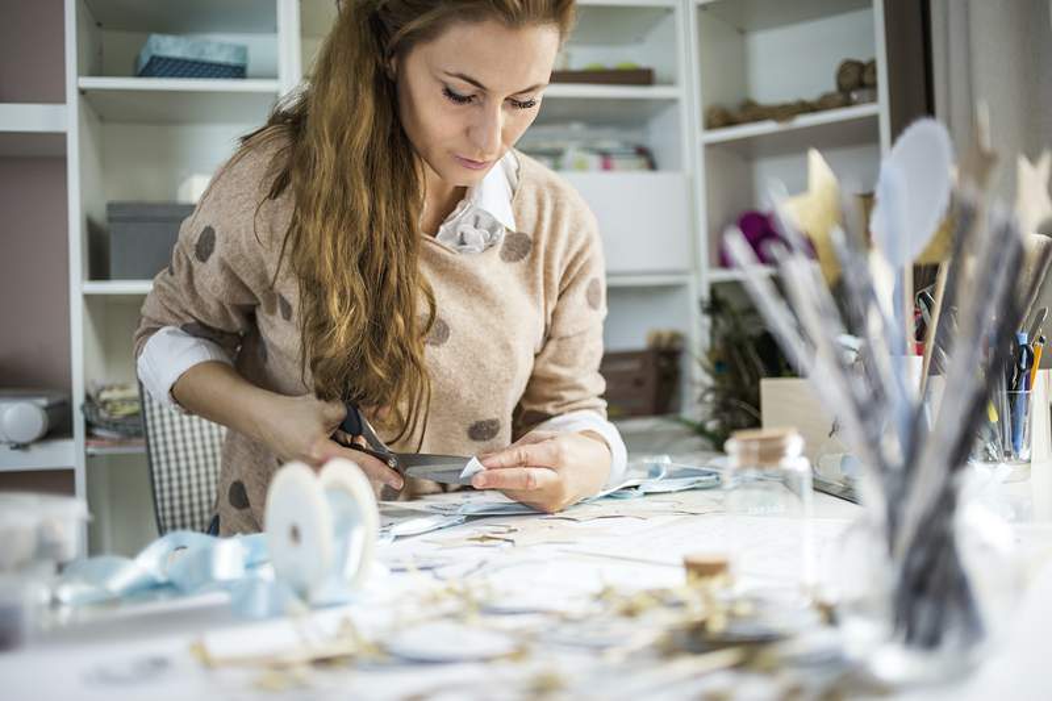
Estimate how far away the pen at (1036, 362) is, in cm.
125.0
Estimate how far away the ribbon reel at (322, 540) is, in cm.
65.7
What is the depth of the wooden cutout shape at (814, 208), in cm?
65.8
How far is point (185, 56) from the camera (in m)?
2.29
